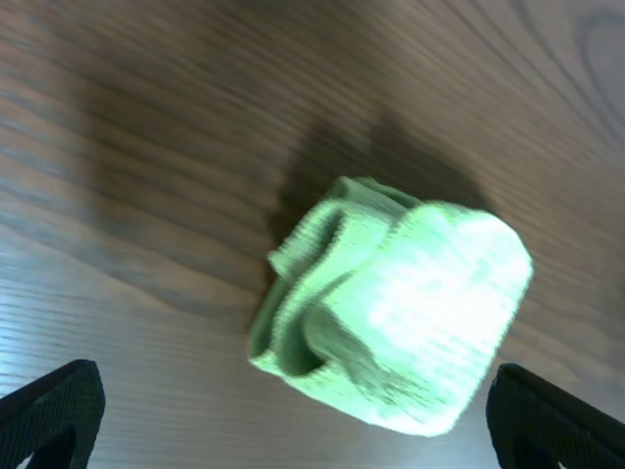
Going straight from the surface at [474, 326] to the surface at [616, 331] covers 24.8 cm.
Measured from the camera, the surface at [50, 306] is 16.8 cm away.
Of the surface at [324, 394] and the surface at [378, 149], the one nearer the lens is the surface at [324, 394].
